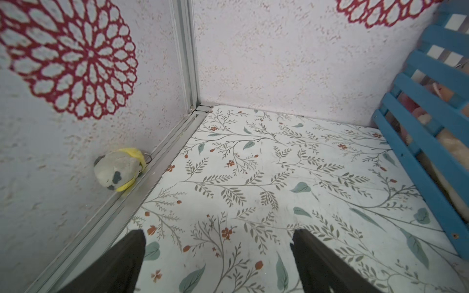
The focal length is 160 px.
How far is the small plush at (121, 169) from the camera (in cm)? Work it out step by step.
Actual span ≈ 6.1 cm
Edges: (113, 151), (129, 187)
Span in pixels = √((129 − 113)² + (187 − 151)²) = 39 px
Depth = focal length × actual span ÷ span in pixels = 160 × 6.1 ÷ 39 = 25.0 cm
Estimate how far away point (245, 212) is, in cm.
22.1
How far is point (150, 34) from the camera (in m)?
0.32
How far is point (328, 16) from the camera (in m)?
0.31
